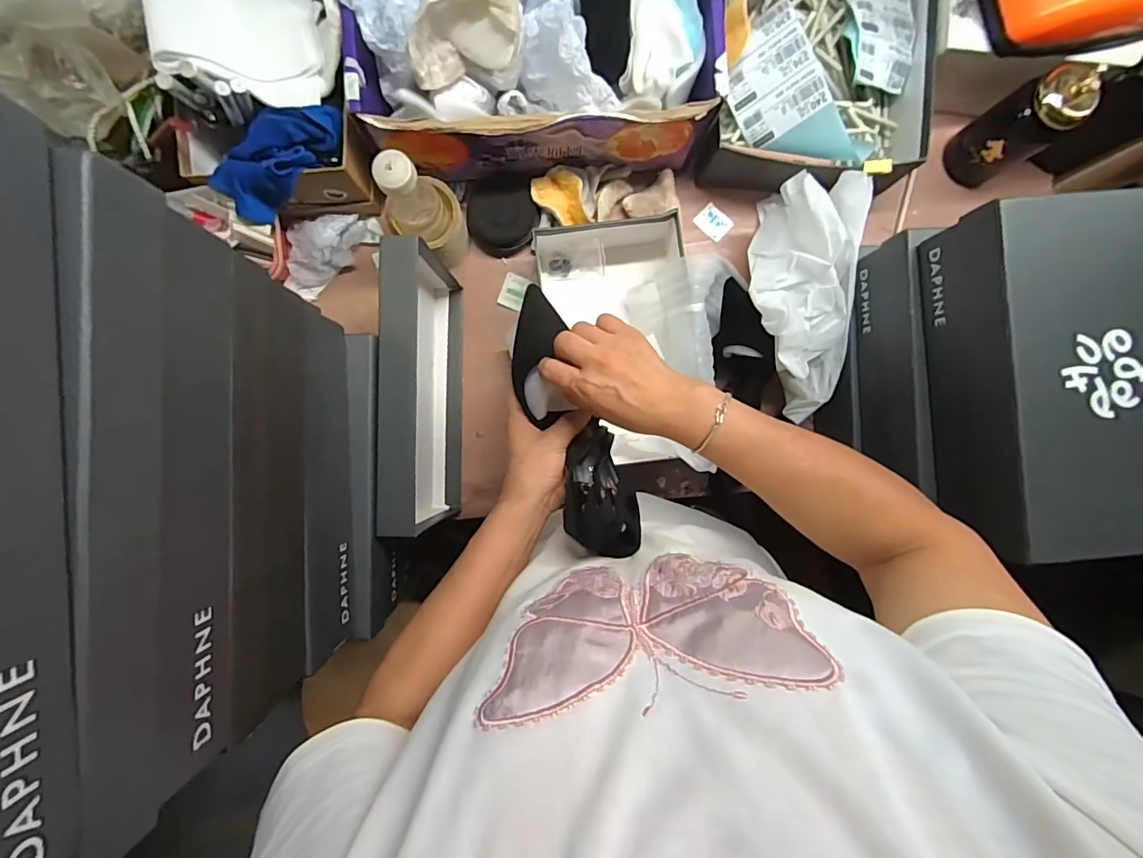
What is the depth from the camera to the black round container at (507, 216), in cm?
65.0
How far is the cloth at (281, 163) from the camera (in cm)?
56.3
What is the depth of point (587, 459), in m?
0.420
